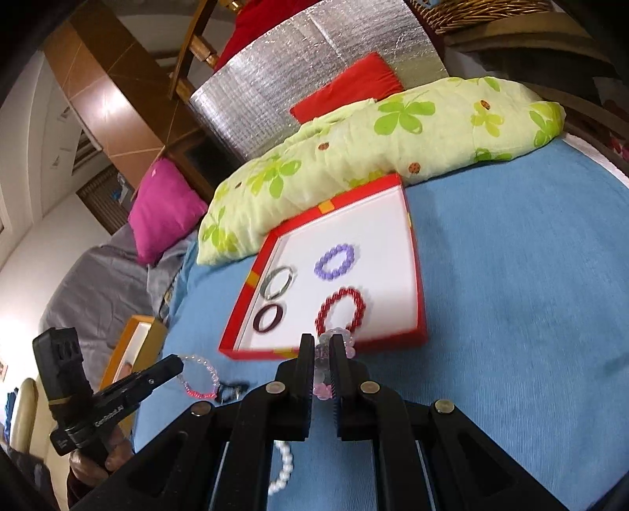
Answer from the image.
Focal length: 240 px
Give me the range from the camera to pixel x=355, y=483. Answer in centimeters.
Estimated at 13.5 centimeters.
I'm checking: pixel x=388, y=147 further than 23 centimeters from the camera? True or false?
True.
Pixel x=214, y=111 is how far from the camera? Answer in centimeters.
Around 80.6 centimeters.
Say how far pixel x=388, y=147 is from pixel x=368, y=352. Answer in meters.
That's roughly 0.271 meters.
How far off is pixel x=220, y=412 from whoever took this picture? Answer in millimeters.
Maybe 70 millimeters.
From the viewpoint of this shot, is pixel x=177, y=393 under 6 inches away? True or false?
False.
